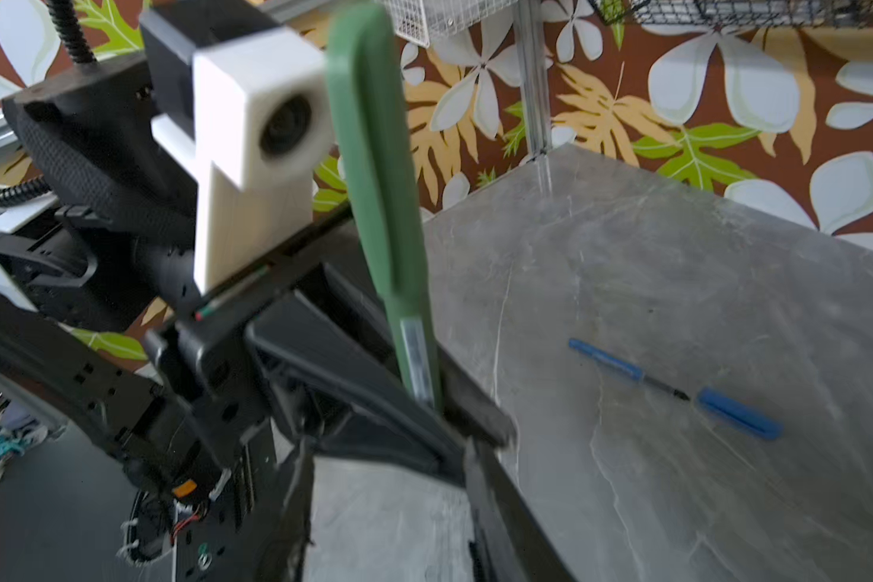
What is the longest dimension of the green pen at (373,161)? Roughly 95 mm
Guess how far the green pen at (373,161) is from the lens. Roughly 75 mm
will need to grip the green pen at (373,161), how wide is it Roughly 14 mm
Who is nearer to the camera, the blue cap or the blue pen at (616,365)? The blue cap
